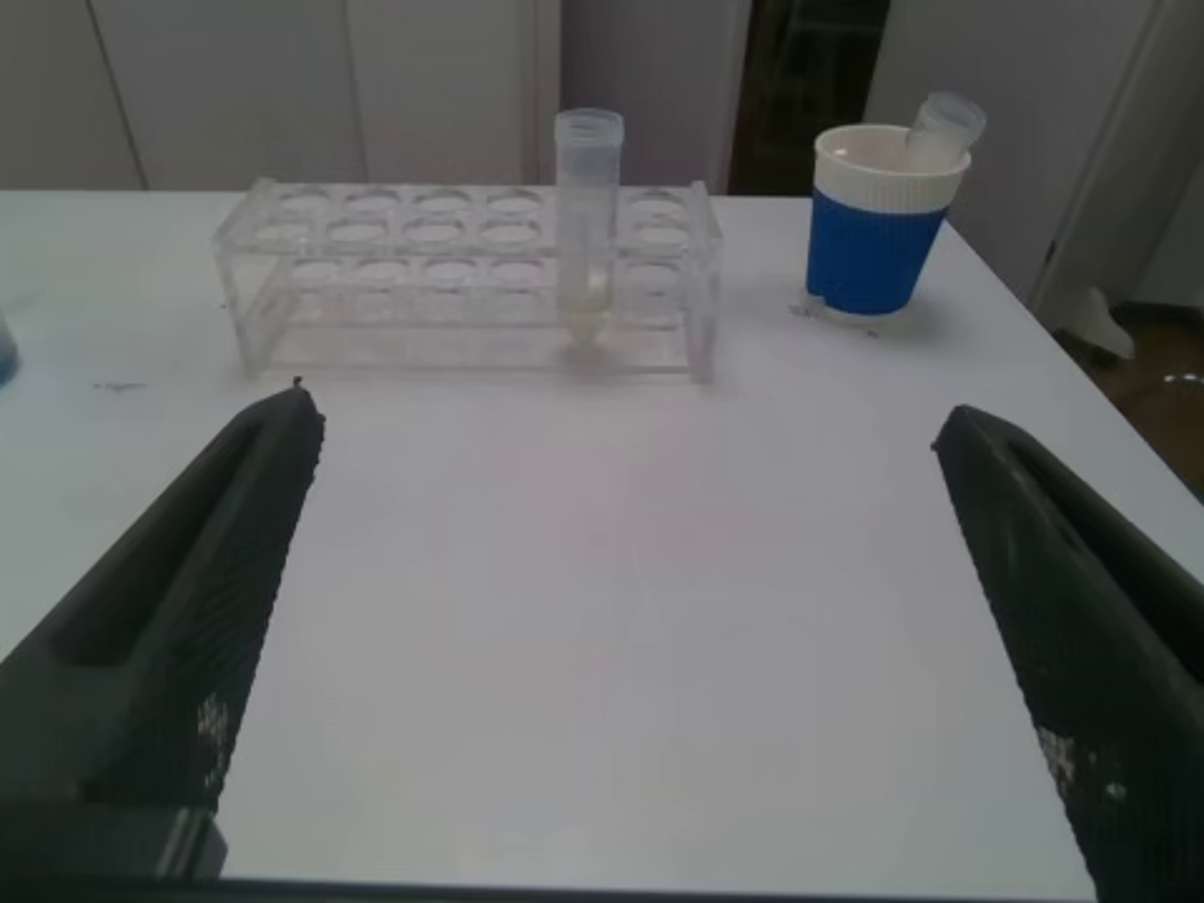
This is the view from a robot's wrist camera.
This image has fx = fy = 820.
The breadth of the cup at pixel (x=881, y=201) is about 6.3 centimetres.
Lengthwise, the cup at pixel (x=881, y=201) comes in at around 10.5 centimetres.
From the viewpoint of this photo, the cup at pixel (x=881, y=201) is 40.5 centimetres away.
